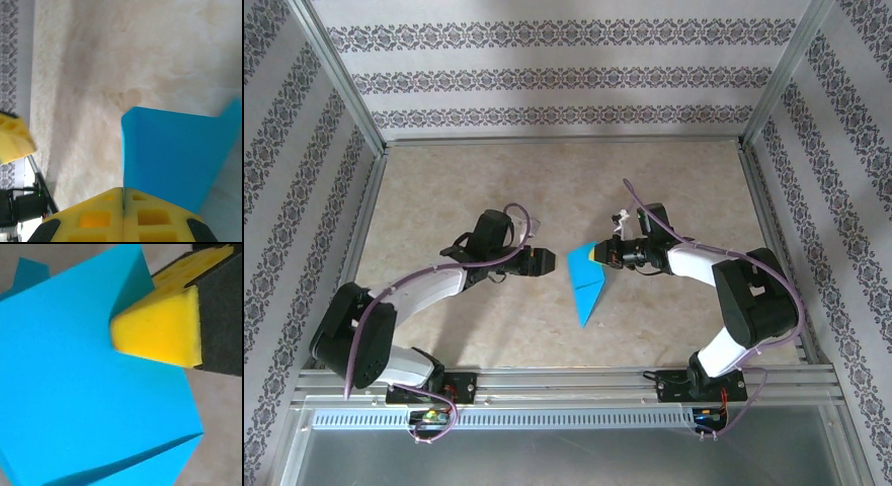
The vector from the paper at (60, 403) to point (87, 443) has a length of 2.5 centimeters.
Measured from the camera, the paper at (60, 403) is 17.4 centimeters away.
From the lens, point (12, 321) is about 16.0 centimeters away.
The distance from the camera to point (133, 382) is 18.5 centimeters.
